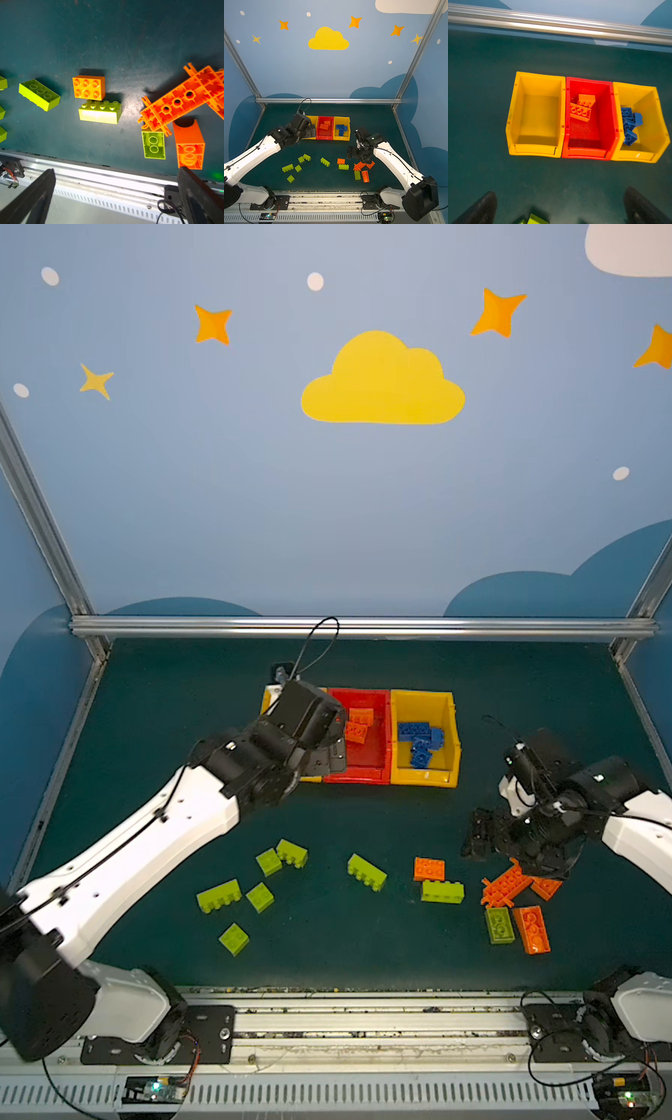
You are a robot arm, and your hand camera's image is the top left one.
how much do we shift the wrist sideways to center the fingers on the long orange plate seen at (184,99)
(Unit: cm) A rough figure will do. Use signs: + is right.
10

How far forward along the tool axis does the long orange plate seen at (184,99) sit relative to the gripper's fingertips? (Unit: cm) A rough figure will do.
9

